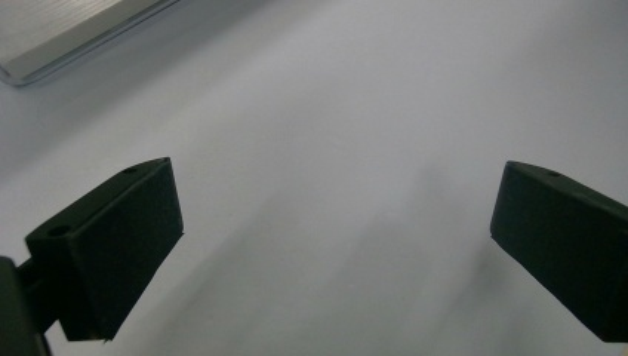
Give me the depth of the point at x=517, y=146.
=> 13.5 centimetres
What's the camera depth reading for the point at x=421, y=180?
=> 13.0 centimetres
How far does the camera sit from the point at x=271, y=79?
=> 15.6 centimetres
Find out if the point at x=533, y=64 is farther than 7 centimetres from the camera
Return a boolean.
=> true
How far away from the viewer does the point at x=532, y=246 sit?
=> 7.8 centimetres
